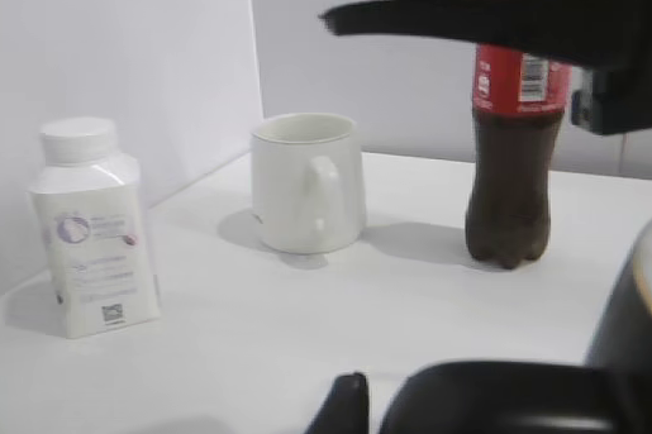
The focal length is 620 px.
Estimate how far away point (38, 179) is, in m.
0.36
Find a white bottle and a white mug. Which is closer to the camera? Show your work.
White bottle: pixel (93, 230), depth ≈ 36.1 cm
White mug: pixel (308, 180), depth ≈ 44.8 cm
Comparison: 36.1 < 44.8
Closer: white bottle
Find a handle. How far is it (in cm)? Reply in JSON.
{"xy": [496, 395], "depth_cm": 7.5}
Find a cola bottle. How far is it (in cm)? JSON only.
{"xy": [512, 161], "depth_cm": 42.5}
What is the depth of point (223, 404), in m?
0.33
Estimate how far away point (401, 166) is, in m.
0.66
